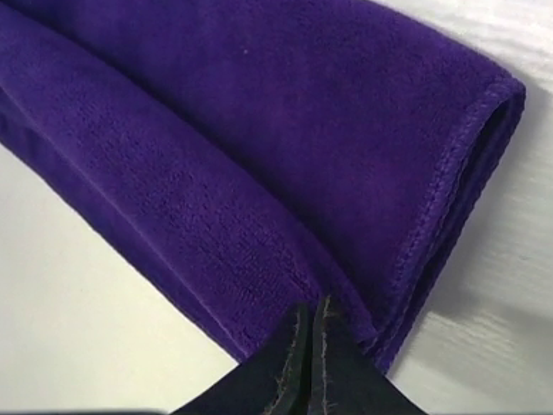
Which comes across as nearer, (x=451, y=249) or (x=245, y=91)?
(x=451, y=249)

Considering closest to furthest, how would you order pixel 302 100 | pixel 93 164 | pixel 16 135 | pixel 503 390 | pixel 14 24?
pixel 503 390
pixel 302 100
pixel 93 164
pixel 14 24
pixel 16 135

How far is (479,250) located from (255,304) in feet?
0.23

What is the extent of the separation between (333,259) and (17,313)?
28.0 cm

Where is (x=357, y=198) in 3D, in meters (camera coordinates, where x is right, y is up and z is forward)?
(0.026, 0.003, 0.180)

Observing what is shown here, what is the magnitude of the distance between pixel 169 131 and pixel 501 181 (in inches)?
4.52

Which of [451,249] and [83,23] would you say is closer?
[451,249]

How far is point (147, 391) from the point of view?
0.29m

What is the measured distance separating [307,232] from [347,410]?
0.11 meters

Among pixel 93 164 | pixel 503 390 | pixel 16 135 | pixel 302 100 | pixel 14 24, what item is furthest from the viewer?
pixel 16 135

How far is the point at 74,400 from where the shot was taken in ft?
1.14

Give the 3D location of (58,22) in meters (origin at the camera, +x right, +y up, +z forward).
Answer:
(-0.102, 0.087, 0.280)

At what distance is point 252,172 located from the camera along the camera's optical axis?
0.21 meters

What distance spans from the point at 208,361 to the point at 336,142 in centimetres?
13.0

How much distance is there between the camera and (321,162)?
0.19m

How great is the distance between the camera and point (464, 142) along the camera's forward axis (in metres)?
0.15

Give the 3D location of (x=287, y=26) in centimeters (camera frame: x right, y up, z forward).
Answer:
(0.4, 6.1, 19.3)

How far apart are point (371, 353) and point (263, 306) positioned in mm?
40

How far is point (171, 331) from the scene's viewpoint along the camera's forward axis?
27.6 cm

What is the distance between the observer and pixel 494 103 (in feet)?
0.49

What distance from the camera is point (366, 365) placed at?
0.09m

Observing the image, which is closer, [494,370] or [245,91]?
[494,370]

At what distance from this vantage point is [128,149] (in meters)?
0.21
